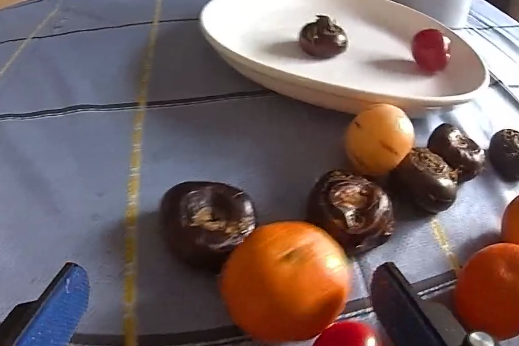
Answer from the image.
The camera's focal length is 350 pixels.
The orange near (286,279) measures 4.6cm across.
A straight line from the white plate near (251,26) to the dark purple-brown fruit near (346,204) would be 23.0cm long.
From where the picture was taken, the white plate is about 32.1cm away.
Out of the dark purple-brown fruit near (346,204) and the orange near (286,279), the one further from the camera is the dark purple-brown fruit.
